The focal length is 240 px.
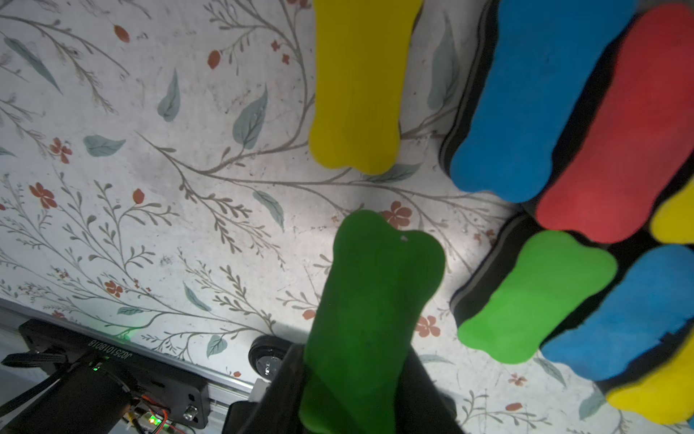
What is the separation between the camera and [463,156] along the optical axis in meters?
0.094

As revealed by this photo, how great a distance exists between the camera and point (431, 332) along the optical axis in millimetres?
155

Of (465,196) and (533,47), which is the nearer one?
(533,47)

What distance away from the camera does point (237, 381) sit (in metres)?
0.217

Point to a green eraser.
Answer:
(378, 286)

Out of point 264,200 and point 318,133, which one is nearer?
point 318,133

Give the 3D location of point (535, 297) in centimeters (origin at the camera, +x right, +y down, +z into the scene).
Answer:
(8.8, 3.5, 11.3)

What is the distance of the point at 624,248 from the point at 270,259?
17.3cm

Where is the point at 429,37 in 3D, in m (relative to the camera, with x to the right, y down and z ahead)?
(0.033, -0.067, 0.097)

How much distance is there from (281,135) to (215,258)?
0.309 feet

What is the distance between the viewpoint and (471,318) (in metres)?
0.124

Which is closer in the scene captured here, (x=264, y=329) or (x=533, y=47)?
(x=533, y=47)

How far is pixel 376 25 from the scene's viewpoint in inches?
3.23

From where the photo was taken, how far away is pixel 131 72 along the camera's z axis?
0.125m

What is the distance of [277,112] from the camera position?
120 millimetres

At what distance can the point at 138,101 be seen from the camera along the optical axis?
13.1 cm

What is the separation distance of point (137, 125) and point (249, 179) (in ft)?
0.226

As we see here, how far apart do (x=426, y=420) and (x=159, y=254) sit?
192mm
